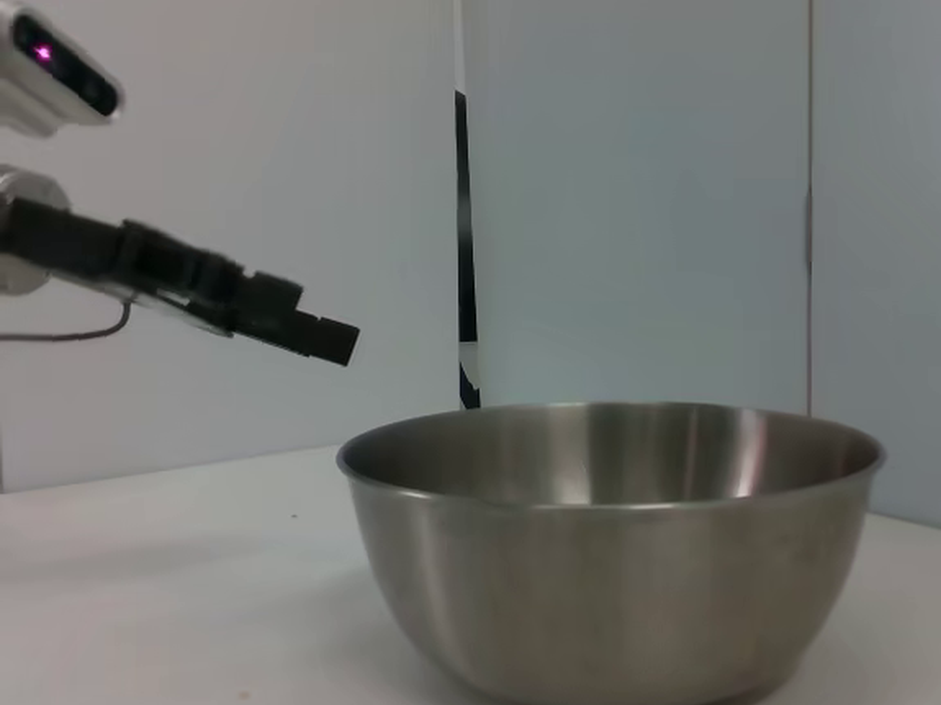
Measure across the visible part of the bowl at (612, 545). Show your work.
Real size ≈ 17.8 cm
Opposite edges: (370, 559), (853, 559)
Size in the image = 853 - 370 = 483 px
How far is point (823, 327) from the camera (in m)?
0.662
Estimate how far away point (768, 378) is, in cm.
70.3
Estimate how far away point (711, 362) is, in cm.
74.3
